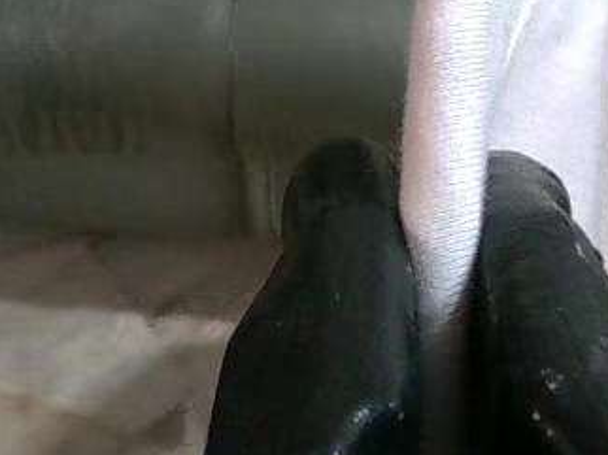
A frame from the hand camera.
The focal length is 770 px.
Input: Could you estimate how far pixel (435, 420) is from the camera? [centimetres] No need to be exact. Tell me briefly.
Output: Pixel (435, 420) sits 7 cm from the camera.
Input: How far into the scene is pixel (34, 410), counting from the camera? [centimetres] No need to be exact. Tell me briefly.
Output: Pixel (34, 410) lies at roughly 92 cm from the camera.
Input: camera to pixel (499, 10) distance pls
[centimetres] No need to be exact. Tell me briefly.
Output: Pixel (499, 10) is at a depth of 7 cm.
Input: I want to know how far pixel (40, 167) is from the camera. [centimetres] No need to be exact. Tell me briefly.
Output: Along the camera's viewing axis, pixel (40, 167) is 87 cm out.
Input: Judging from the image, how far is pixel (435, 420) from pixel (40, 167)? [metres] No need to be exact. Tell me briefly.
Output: The real-world distance between pixel (435, 420) and pixel (40, 167) is approximately 0.87 m.
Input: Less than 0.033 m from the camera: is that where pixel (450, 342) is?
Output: no
